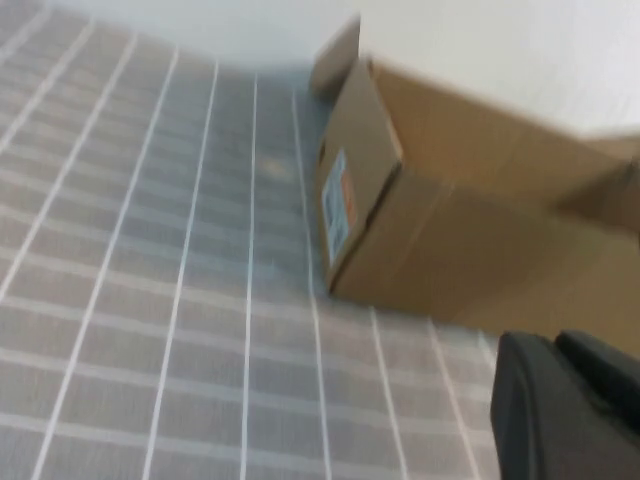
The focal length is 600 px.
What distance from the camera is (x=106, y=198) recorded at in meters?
0.448

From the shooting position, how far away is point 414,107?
57.6cm

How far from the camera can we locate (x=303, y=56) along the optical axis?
739 millimetres

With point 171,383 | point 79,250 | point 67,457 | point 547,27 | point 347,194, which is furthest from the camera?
point 547,27

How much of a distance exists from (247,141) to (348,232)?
0.690ft

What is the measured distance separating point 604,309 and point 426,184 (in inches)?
7.41

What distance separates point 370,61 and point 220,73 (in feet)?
0.756

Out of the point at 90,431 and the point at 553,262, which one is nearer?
the point at 90,431

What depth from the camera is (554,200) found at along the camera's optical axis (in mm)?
653

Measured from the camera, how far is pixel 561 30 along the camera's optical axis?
2.387 feet

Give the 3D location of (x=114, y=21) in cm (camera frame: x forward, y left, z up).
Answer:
(70.2, 23.2, 26.6)

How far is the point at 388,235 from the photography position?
412 mm

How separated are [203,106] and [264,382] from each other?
1.166 feet

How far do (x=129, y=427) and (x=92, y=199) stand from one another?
0.634 ft

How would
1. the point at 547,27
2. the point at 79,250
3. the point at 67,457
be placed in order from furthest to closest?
the point at 547,27, the point at 79,250, the point at 67,457

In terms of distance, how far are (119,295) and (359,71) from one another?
0.292 metres

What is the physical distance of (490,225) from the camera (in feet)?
1.340

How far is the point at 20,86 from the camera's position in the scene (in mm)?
525

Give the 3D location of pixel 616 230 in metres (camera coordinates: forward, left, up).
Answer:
(0.627, -0.307, 0.023)

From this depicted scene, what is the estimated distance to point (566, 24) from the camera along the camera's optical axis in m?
0.723

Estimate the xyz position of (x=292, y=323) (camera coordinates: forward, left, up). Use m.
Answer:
(0.417, 0.017, -0.048)

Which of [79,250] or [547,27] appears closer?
[79,250]

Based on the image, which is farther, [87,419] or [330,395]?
[330,395]
